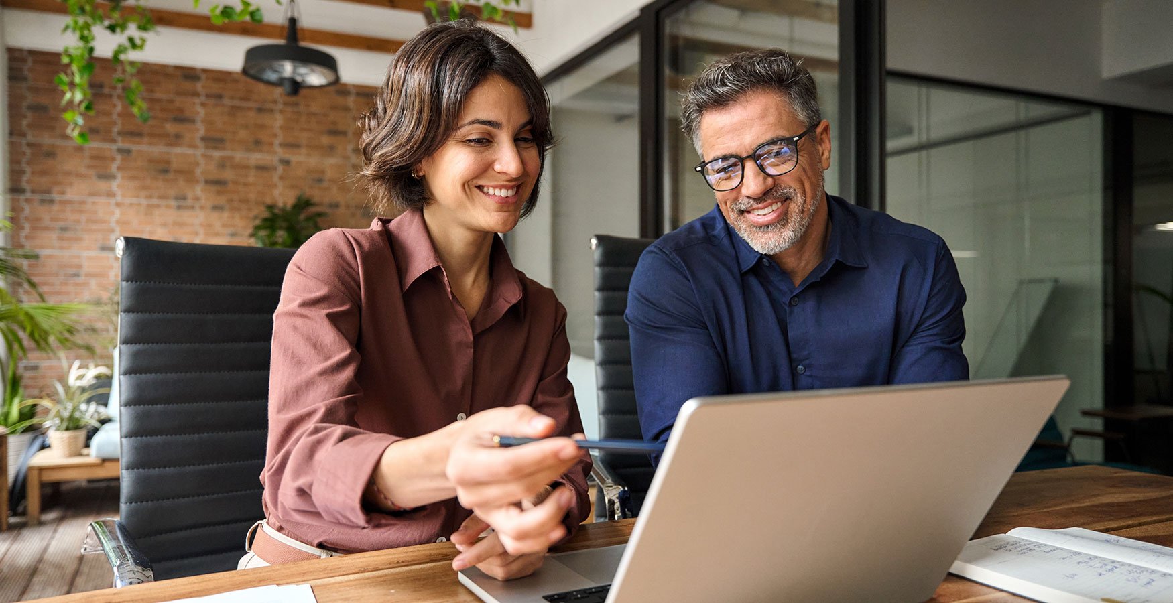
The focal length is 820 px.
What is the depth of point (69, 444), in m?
4.332
